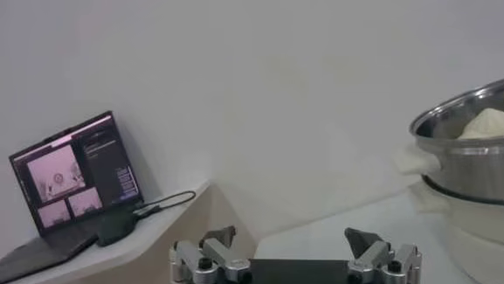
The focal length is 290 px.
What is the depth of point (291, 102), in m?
0.680
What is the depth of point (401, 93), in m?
0.646
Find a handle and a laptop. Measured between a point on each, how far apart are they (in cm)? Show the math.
Handle: pixel (416, 161), depth ≈ 36.3 cm
Laptop: pixel (74, 173), depth ≈ 75.4 cm
Difference across the image ≈ 71.8 cm
Depth difference = 75.4 - 36.3 = 39.1 cm
Straight-line distance = √(difference across the image² + depth difference²) = √(71.8² + 39.1²) = 81.8 cm
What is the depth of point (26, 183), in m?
0.786
